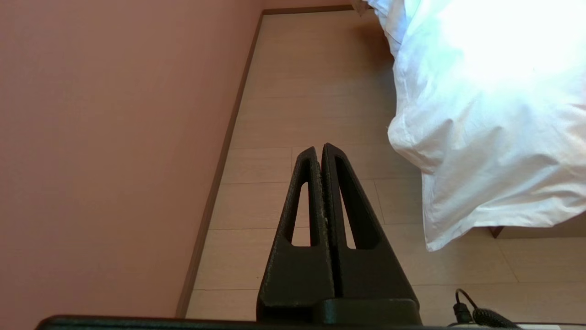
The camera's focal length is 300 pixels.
The depth at the surface at x=367, y=127 is 1.30 m.
The depth at the surface at x=474, y=284 is 0.78 m.
The depth at the surface at x=231, y=236 is 0.94 m.
The depth at the surface at x=466, y=30 is 0.60 m.
The depth at the surface at x=555, y=288 is 0.76 m.
The depth at the surface at x=235, y=75 is 1.41 m.
The surface at x=474, y=284 and the surface at x=466, y=30 sit about 0.62 m from each other.
The depth of the surface at x=30, y=130 is 0.37 m.
